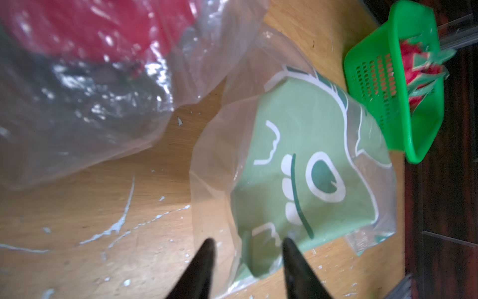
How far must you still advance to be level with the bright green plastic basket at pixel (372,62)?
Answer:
Along the gripper's pointing direction, the bright green plastic basket at pixel (372,62) lies ahead of the fingertips by 11 in.
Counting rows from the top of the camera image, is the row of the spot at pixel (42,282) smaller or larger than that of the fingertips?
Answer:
The row number is larger for the spot at pixel (42,282).
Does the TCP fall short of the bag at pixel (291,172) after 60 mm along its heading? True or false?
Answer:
False.
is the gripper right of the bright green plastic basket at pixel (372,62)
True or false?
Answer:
False.
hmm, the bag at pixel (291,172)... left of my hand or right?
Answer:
To center on the bag at pixel (291,172), the arm must translate right.
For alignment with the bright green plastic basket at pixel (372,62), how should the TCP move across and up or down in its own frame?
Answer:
The sideways and vertical offset from the gripper's axis to the bright green plastic basket at pixel (372,62) is 9 in right and 3 in up.
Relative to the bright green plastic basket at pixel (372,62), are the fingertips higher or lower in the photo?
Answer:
In the photo, the fingertips appear lower than the bright green plastic basket at pixel (372,62).
